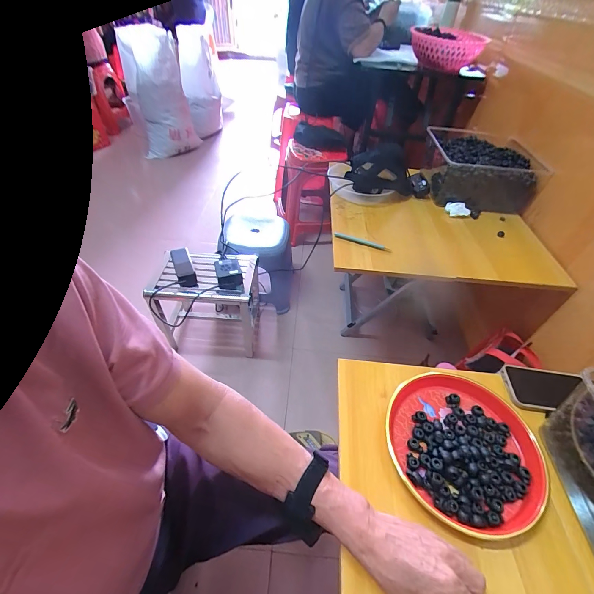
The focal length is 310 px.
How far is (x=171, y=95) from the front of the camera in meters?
1.313

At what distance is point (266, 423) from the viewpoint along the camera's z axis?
0.371 metres

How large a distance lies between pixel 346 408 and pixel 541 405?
31.5cm

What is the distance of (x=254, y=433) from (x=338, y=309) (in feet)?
2.973

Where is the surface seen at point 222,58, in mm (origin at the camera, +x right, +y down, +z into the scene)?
(-455, -1457, 1861)

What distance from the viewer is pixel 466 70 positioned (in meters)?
0.948

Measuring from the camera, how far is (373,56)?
2.949ft

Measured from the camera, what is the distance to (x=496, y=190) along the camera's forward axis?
2.791 ft

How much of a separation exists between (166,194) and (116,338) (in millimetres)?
1600

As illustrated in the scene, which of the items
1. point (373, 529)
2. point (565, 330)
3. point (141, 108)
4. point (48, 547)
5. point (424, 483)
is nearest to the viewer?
point (48, 547)

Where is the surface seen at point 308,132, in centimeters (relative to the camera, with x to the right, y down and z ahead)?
(4.1, -59.7, 110.6)

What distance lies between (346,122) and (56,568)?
5.302 ft

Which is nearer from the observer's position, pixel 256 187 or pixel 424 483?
pixel 424 483

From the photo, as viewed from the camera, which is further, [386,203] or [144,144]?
[144,144]

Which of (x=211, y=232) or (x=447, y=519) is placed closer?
(x=447, y=519)

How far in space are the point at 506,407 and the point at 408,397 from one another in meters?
0.144

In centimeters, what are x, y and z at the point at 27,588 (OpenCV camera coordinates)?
(-18.6, 20.1, 21.1)

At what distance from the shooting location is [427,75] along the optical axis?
0.941 metres

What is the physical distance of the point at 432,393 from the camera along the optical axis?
515 mm

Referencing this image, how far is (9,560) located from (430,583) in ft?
1.153

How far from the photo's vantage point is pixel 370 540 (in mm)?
325

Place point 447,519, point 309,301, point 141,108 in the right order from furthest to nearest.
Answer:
point 141,108 > point 309,301 > point 447,519

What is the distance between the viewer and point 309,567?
0.717 meters
